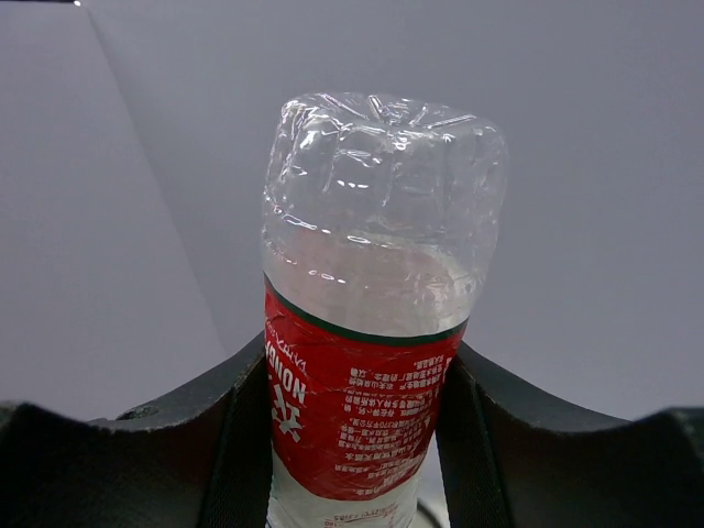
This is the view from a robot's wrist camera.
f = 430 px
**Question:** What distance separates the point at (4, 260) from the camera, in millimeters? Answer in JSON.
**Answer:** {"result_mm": 606}

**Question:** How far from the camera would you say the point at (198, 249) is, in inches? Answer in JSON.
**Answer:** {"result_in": 31.8}

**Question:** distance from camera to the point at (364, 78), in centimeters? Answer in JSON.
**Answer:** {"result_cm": 49.9}

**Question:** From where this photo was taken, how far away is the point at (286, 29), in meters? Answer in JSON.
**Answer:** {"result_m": 0.519}

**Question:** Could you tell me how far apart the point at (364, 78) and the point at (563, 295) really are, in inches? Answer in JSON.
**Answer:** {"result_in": 13.3}

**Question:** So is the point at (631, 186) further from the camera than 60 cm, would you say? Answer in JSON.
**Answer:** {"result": false}

